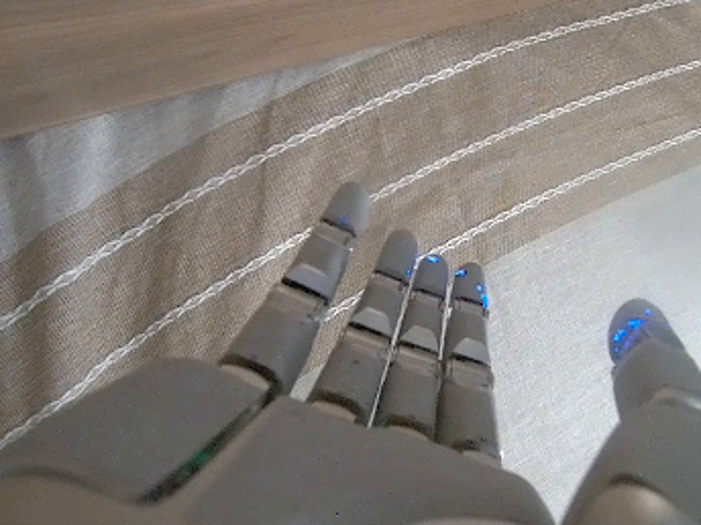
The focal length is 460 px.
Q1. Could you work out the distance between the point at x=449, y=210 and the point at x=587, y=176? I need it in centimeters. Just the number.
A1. 24.5

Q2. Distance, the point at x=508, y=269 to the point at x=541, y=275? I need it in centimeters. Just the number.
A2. 5.9

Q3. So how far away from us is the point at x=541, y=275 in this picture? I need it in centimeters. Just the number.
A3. 69.2

